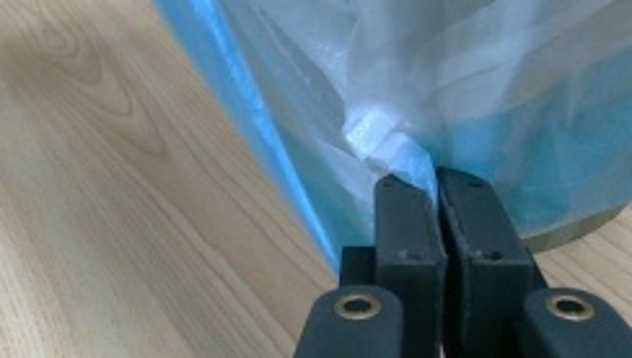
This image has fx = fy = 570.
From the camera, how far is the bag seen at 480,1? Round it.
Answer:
about 9 centimetres
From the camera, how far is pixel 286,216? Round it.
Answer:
about 22 centimetres
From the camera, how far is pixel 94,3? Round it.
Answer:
about 38 centimetres
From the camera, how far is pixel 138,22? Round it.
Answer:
about 35 centimetres
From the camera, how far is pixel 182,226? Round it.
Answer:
about 22 centimetres
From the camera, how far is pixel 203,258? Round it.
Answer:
about 21 centimetres
